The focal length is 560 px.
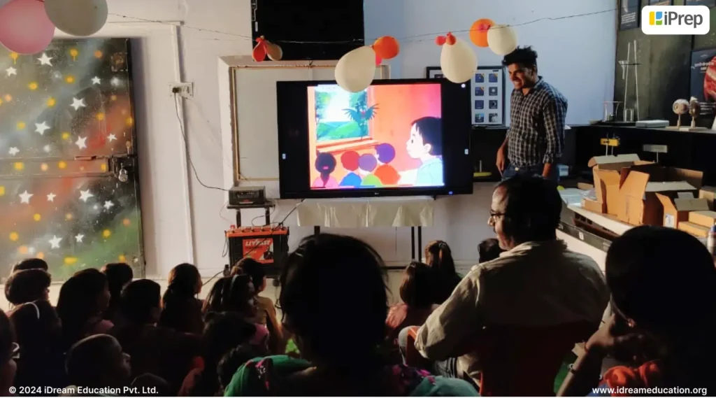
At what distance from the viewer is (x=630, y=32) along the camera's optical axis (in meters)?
4.45

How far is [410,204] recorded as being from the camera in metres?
4.31

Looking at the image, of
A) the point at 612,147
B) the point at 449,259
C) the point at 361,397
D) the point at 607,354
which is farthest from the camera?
the point at 612,147

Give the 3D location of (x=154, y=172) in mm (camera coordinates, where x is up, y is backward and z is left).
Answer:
(223, -4730, 1711)

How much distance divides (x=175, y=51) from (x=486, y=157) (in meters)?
2.67

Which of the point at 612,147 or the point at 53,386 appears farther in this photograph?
the point at 612,147

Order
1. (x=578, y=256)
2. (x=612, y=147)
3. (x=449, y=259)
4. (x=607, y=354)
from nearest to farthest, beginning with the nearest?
1. (x=607, y=354)
2. (x=578, y=256)
3. (x=449, y=259)
4. (x=612, y=147)

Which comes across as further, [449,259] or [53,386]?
[449,259]

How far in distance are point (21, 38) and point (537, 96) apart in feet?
9.44

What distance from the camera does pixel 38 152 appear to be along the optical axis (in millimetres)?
4582

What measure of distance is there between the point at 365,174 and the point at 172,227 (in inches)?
69.4

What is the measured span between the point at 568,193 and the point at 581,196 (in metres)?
0.19

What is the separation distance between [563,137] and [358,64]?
1.35m

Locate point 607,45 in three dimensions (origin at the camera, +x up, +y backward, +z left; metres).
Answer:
(1.28, -4.70, -2.08)

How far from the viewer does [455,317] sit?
1.49 m

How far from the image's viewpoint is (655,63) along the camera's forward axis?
13.5ft

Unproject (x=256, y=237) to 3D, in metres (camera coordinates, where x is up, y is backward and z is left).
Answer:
(-0.29, -4.30, 0.77)

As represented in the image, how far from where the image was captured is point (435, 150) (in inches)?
169

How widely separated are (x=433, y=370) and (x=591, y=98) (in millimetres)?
3565

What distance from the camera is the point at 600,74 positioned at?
15.5ft

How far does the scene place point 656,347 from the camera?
1.10 metres

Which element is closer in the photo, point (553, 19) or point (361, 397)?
point (361, 397)

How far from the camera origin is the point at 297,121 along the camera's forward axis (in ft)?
13.9
